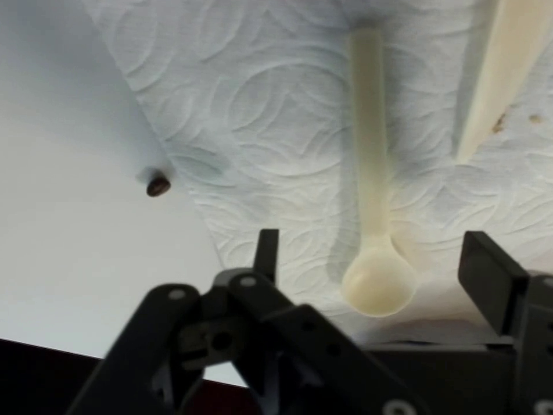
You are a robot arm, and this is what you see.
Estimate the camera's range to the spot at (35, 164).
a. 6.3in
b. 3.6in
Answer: a
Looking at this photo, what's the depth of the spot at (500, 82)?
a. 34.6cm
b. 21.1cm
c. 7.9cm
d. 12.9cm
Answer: d
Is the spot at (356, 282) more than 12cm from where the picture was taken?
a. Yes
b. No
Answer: a
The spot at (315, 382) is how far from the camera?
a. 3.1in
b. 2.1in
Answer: a
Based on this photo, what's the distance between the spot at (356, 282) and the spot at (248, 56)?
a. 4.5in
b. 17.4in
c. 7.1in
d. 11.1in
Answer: a
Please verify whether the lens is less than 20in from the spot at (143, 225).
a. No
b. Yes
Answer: b
